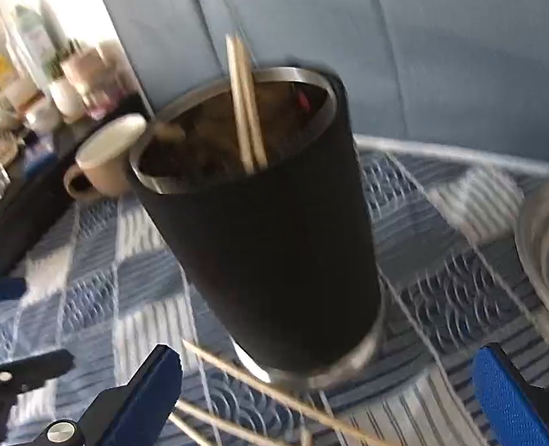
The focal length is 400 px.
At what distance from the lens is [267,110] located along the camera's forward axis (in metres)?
0.222

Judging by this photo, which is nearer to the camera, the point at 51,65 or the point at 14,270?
the point at 14,270

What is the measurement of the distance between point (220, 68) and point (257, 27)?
0.084 meters

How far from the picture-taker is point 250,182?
0.470 ft

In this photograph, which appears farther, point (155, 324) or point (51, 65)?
point (51, 65)

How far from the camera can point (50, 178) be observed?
48.0 cm

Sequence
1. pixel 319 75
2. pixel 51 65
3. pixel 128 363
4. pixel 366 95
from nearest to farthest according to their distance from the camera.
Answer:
pixel 319 75
pixel 128 363
pixel 366 95
pixel 51 65

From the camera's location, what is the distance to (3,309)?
0.403 metres

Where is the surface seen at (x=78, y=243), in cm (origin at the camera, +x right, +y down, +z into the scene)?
(-23.7, 2.2, 44.4)

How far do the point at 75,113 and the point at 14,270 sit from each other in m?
0.262

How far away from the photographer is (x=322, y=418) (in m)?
0.217

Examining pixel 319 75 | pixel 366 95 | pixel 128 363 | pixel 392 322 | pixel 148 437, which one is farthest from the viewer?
pixel 366 95

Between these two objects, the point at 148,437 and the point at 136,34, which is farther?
the point at 136,34

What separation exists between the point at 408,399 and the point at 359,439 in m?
0.038

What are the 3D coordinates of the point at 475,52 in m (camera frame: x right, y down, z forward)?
(0.154, -0.138, 0.269)

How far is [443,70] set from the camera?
0.298m

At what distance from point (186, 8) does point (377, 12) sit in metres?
0.221

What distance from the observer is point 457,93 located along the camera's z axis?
30.6 centimetres

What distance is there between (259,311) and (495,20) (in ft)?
0.864

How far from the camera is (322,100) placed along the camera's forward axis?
0.188m

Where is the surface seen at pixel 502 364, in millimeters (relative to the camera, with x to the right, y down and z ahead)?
(58, 36, 87)

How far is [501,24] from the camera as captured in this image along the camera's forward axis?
0.239 meters

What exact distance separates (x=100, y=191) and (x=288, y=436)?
37.6cm
